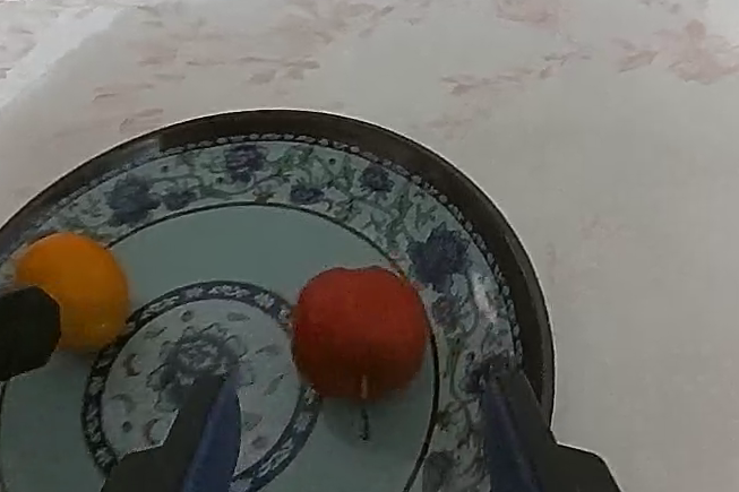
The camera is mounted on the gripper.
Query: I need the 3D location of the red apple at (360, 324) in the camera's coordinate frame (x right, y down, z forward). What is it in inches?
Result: (0.0, 0.9, 5.9)
